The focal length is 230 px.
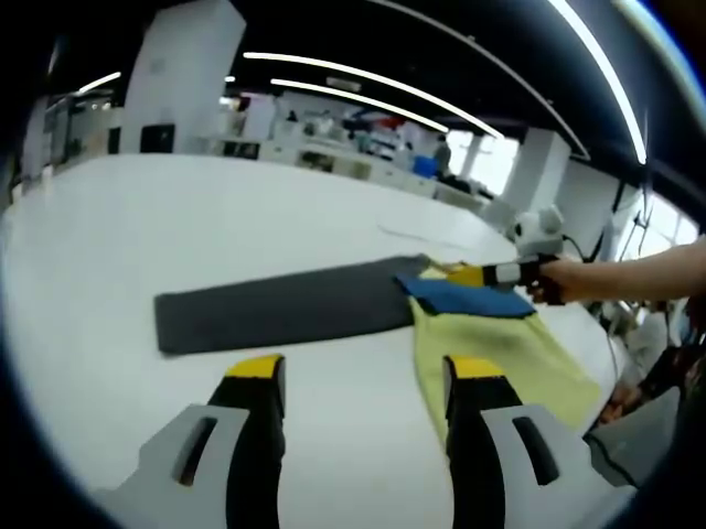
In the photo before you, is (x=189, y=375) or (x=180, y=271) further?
(x=180, y=271)

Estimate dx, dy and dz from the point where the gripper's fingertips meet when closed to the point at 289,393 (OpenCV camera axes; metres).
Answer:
(-0.059, 0.064, 0.043)

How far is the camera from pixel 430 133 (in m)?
5.462

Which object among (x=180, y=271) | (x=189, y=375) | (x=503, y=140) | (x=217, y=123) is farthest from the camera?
(x=503, y=140)

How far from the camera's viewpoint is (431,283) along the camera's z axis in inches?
15.08

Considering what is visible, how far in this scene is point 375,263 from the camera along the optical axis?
1.326 ft

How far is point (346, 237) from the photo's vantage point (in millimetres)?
471

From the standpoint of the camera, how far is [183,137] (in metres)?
1.645

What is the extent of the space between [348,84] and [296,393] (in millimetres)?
6272

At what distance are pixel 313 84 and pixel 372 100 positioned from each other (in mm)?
1528

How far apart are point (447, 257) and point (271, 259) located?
0.393 m

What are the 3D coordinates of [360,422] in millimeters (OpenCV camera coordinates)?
(-2, 137, 161)

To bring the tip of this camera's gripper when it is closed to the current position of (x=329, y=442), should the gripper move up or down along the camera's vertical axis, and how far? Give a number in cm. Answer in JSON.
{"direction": "down", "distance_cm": 9.1}

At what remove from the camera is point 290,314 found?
0.249 meters

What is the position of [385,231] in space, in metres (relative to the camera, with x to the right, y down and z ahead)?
(0.056, -0.065, 0.565)

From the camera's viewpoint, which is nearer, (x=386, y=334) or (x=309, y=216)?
(x=386, y=334)

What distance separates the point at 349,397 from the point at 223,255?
260 mm

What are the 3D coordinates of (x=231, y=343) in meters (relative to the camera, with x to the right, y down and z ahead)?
(-0.125, 0.080, 0.188)

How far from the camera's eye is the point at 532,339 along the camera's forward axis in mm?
317

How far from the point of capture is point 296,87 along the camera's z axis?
445.4 centimetres

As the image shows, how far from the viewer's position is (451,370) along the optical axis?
3.56 inches

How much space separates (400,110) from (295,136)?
4.375 metres

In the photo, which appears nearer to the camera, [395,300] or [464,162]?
[395,300]

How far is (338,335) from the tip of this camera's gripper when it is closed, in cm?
12.5

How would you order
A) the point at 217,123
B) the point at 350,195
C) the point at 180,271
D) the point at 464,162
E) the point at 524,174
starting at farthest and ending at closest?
the point at 464,162
the point at 524,174
the point at 217,123
the point at 350,195
the point at 180,271

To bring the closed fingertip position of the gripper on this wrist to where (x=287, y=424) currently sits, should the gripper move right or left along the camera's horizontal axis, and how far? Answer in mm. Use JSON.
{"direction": "left", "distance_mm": 56}

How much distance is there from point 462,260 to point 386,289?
0.297 m
